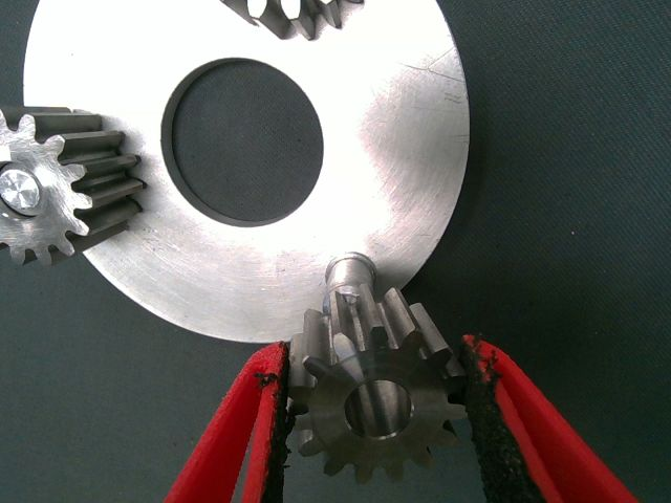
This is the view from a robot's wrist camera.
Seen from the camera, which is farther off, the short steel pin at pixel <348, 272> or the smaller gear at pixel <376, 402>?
the short steel pin
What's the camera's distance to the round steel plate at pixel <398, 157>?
12.3 centimeters
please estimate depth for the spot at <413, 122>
11.9 centimeters
